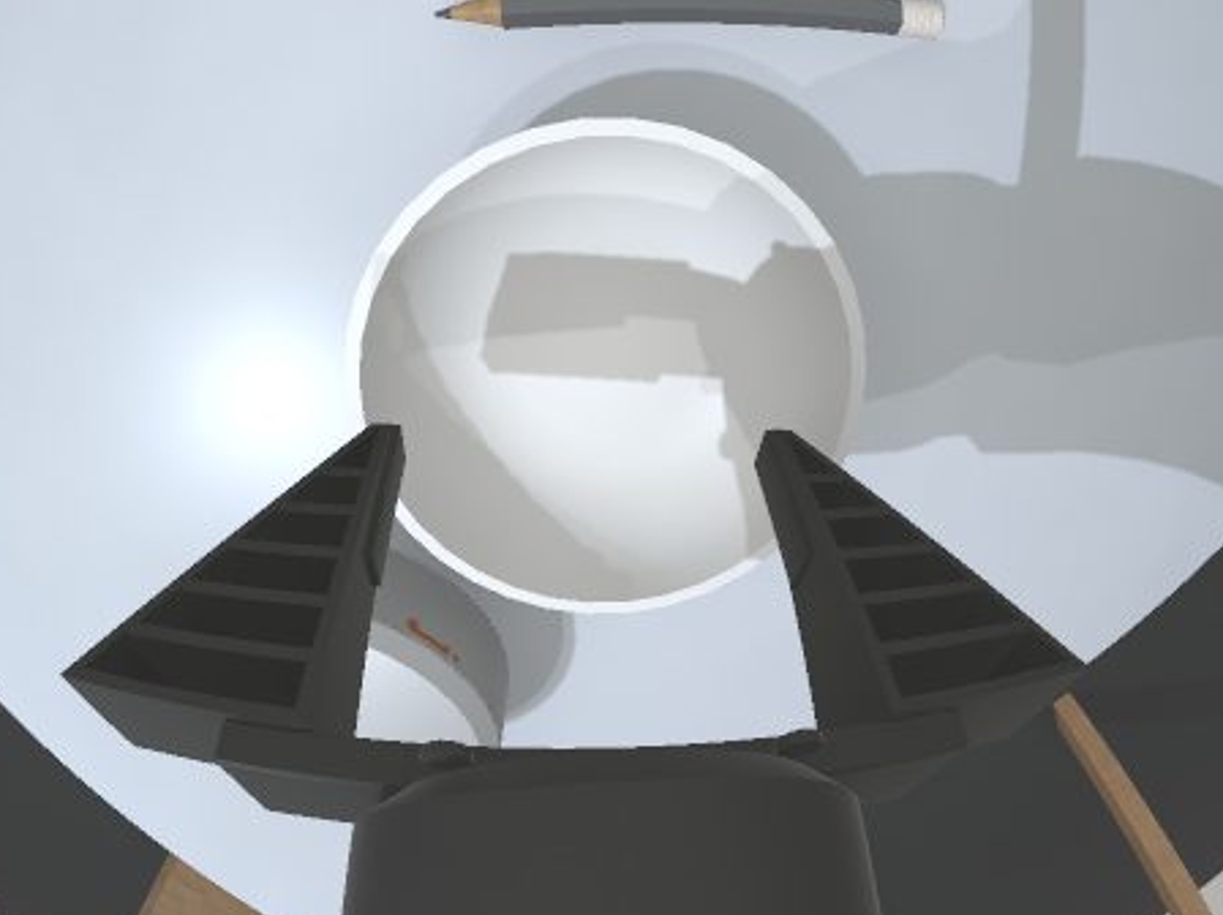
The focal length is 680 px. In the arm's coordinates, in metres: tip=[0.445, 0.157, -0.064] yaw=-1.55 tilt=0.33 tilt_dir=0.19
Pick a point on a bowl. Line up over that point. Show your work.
Bowl: at (603, 360)
Going straight down, the gripper lands at: (583, 392)
Error right in the picture ≈ 0.004 m
Error up in the picture ≈ 0.007 m
Picture right, in the arm's axes = (cos(yaw), sin(yaw)) = (cos(-1.55), sin(-1.55)) = (0.021, -1.000)
Picture up, in the arm's axes = (-sin(yaw), cos(yaw)) = (1.000, 0.021)
Move = error right × picture right + error up × picture up = 0.004 × (0.021, -1.000) + 0.007 × (1.000, 0.021) = (0.007, -0.004) m
Target = tip + move = (0.445, 0.157) + (0.007, -0.004) = (0.452, 0.153) m
Length of the move = √(0.007² + (-0.004)²) = 0.008 m
Lined up already (within 0.02 m)? 0.008 < 0.02, so yes
